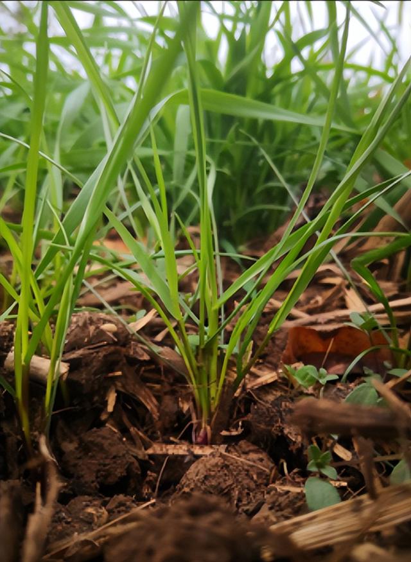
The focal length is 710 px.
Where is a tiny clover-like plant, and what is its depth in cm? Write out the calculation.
Location: (319, 485)
Edges: (316, 445), (322, 508)
Size in pixels = √((322 − 316)² + (508 − 445)²) = 63 px
Actual size ≈ 2.4 cm
Depth = focal length × actual size ÷ size in pixels = 710 × 2.4 ÷ 63 = 27.0 cm
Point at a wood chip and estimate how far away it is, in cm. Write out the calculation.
Location: (38, 367)
Edges: (4, 361), (68, 372)
Size in pixels = √((68 − 4)² + (372 − 361)²) = 65 px
Actual size ≈ 2.9 cm
Depth = focal length × actual size ÷ size in pixels = 710 × 2.9 ÷ 65 = 31.7 cm
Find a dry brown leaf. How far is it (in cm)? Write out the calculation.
Location: (333, 347)
Edges: (286, 346), (390, 351)
Size in pixels = √((390 − 286)² + (351 − 346)²) = 104 px
Actual size ≈ 5.3 cm
Depth = focal length × actual size ÷ size in pixels = 710 × 5.3 ÷ 104 = 36.2 cm
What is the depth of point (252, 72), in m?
0.444
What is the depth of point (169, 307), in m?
0.315
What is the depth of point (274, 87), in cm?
46.1
